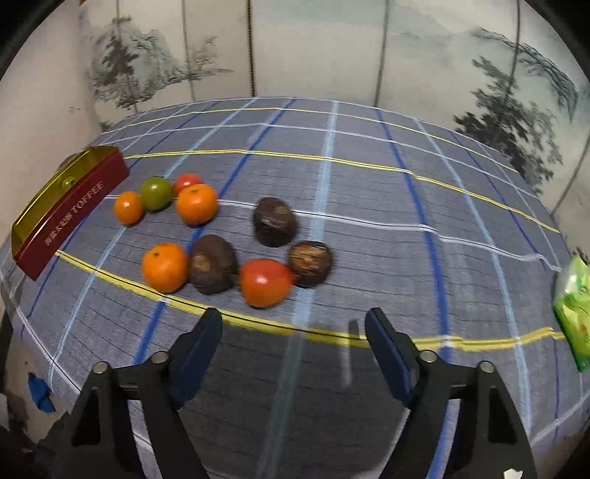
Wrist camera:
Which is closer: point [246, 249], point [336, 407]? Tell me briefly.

Point [336, 407] is closest.

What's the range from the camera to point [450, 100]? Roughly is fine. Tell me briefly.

Somewhere near 54 cm.

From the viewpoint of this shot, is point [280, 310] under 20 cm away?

Yep.

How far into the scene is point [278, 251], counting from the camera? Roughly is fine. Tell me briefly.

The camera is 18 cm from point [278, 251].

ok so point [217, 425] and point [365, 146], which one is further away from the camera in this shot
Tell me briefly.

Point [365, 146] sits farther back.

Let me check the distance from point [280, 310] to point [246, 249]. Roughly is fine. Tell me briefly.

roughly 6 cm

